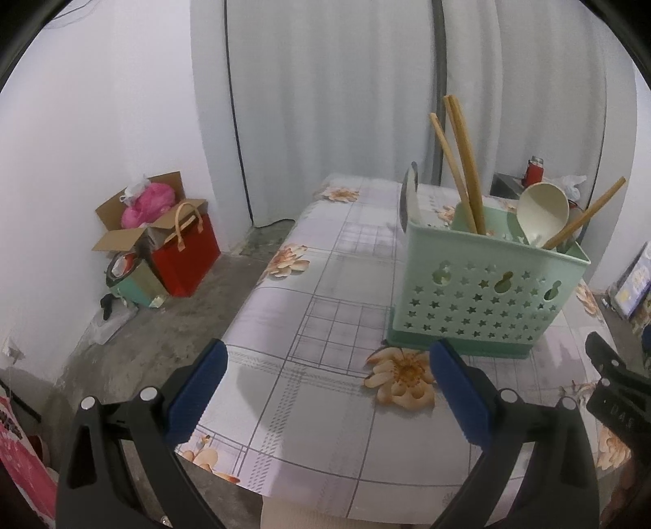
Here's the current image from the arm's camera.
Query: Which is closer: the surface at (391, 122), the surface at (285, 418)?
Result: surface at (285, 418)
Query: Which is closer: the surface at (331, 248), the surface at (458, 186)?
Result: surface at (458, 186)
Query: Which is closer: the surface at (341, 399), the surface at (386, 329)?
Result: surface at (341, 399)
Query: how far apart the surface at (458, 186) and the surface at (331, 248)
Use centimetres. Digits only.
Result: 23.5
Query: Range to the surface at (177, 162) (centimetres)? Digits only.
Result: 92.5
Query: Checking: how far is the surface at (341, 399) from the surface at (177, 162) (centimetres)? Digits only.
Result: 118.3
